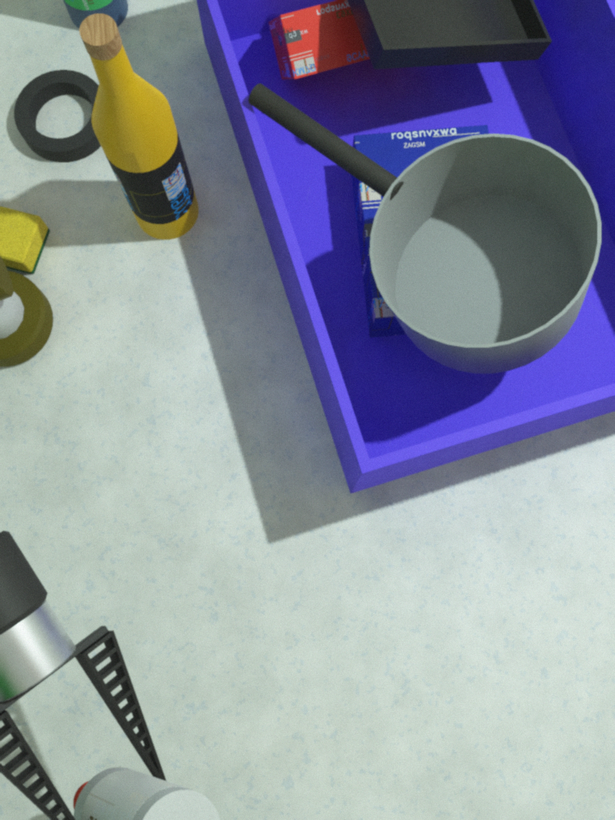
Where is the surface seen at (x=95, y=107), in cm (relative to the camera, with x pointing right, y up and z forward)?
(-19.5, 27.8, 67.5)

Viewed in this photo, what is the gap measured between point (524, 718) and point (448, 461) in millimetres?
276

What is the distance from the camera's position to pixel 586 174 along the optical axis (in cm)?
88.3

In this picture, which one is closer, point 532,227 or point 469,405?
point 532,227

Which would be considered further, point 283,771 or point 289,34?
point 289,34

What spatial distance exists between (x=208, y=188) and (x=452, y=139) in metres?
0.291

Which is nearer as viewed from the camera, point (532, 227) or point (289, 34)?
point (532, 227)

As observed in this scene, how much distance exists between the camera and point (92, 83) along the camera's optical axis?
0.890m

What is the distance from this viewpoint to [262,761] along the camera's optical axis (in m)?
0.748

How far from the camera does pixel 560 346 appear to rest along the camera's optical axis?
842mm

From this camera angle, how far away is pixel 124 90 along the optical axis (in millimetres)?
639

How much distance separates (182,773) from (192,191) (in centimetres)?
62.4

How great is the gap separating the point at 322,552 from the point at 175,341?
0.292m

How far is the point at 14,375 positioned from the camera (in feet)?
2.742

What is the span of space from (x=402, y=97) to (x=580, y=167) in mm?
235

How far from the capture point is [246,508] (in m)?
0.804

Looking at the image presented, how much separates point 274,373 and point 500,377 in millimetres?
258

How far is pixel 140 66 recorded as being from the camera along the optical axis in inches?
36.33

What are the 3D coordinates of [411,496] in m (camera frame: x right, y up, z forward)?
(0.114, -0.096, 0.807)

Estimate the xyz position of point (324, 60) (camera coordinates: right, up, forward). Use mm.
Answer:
(20, 396, 829)

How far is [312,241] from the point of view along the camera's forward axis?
869 millimetres
